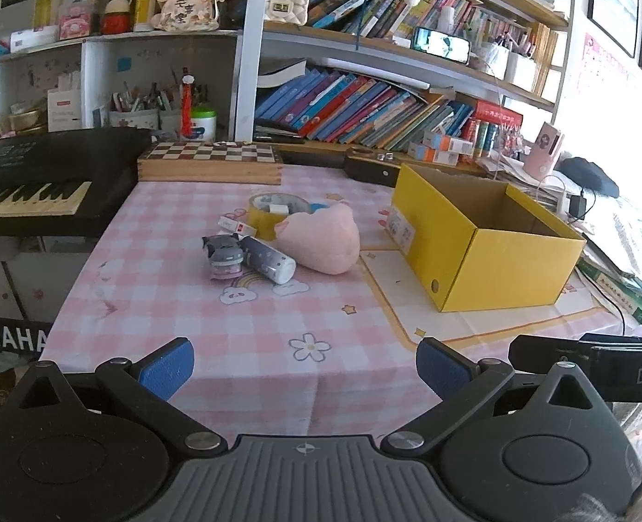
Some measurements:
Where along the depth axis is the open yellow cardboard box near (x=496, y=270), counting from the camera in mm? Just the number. 379
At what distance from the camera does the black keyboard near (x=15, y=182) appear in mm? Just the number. 473
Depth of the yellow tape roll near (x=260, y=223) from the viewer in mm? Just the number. 469
